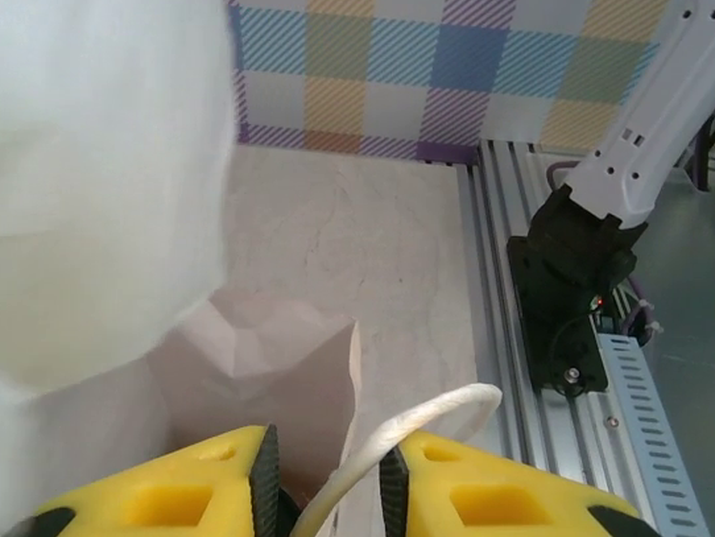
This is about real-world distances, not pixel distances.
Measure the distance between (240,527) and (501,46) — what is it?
72.7cm

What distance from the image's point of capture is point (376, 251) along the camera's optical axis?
1.978ft

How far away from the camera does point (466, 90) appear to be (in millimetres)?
729

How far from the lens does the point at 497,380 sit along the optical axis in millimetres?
504

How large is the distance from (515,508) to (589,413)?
46.3 cm

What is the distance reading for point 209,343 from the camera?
0.754 ft

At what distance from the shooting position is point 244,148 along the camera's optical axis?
722 millimetres

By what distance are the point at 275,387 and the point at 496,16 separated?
601 millimetres

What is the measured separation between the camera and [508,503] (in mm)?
74

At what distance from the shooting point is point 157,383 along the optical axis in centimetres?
27.8

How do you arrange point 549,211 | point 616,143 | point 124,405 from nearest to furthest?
1. point 124,405
2. point 616,143
3. point 549,211

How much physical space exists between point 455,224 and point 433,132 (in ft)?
0.660

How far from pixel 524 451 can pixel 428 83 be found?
49.8 cm

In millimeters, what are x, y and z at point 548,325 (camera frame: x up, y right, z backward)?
(-57, 190, -529)

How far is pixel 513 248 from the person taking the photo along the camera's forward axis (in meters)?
0.617

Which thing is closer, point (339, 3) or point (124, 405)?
point (124, 405)

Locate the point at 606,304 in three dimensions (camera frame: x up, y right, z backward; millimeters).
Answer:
(-39, 273, -585)

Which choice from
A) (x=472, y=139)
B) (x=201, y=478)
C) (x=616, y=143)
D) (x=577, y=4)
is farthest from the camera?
(x=472, y=139)

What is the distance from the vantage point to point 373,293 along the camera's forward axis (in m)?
0.559

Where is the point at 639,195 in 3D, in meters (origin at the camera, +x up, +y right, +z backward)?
(0.057, 0.219, -0.413)

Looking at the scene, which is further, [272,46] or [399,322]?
[272,46]

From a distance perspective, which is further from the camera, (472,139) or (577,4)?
(472,139)

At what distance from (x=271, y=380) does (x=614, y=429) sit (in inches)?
14.62
